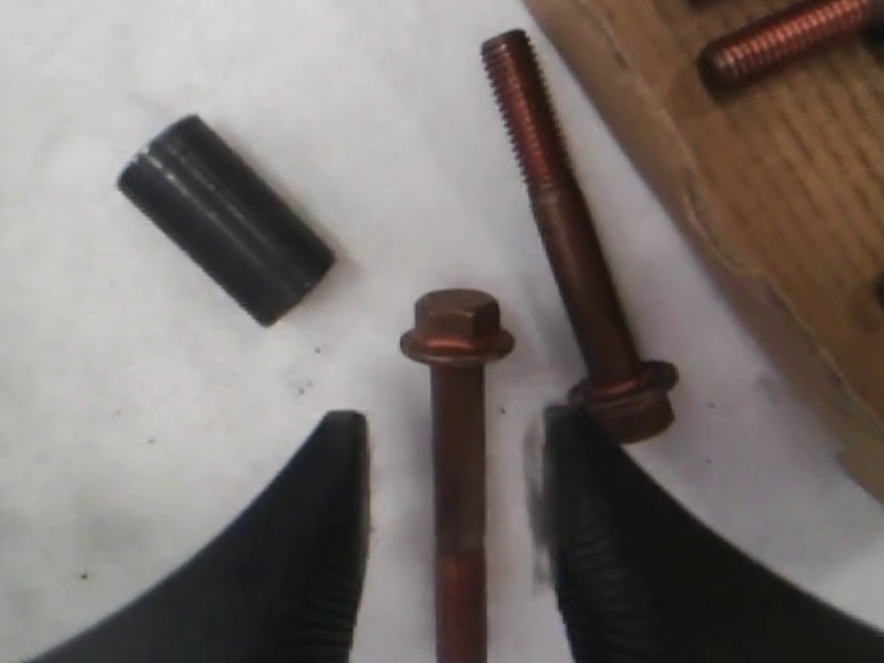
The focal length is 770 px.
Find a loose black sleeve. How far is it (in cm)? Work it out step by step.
Location: (228, 220)
Opposite edges: (149, 142), (304, 297)
Size in pixels = sqrt((304 - 149)^2 + (297 - 142)^2) = 219 px
Physical size: about 3.4 cm
Depth = focal length * physical size / size in pixels = 770 * 3.4 / 219 = 12.0 cm
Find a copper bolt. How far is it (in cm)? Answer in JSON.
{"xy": [456, 491], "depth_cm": 13.8}
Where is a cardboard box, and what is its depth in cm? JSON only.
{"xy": [767, 171], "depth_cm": 14.5}
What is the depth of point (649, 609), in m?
0.07
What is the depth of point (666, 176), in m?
0.13
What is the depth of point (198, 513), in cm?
14.4
